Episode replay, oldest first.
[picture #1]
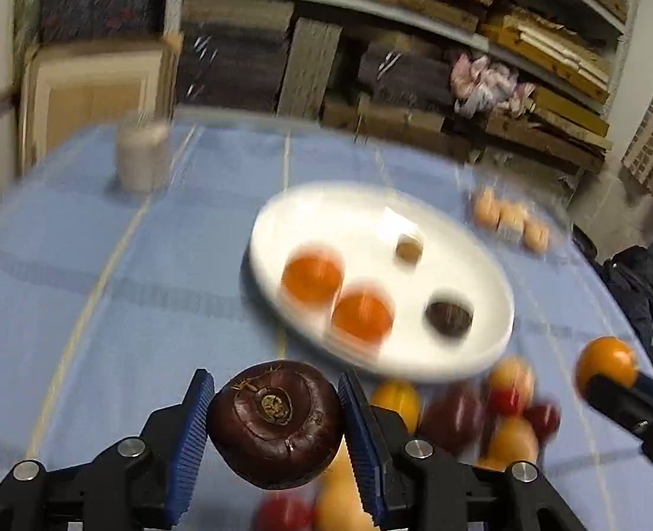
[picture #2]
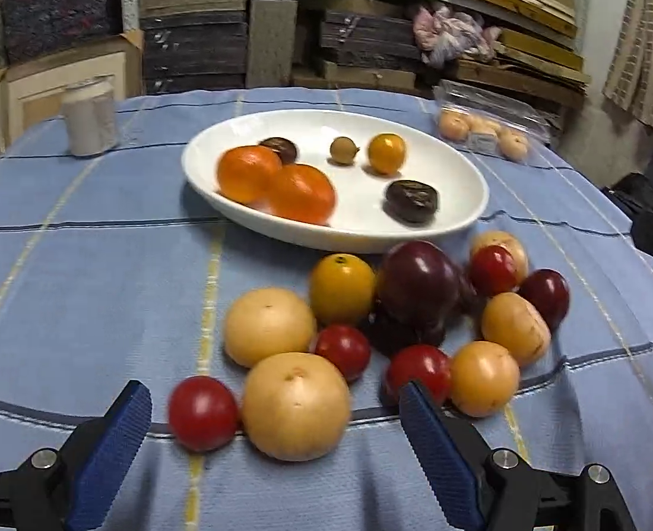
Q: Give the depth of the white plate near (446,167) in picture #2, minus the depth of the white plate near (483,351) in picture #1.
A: 0.064 meters
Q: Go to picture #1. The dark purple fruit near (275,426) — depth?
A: roughly 0.099 meters
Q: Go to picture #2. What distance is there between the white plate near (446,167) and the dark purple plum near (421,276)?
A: roughly 0.220 meters
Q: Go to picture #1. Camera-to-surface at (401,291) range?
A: roughly 0.344 meters
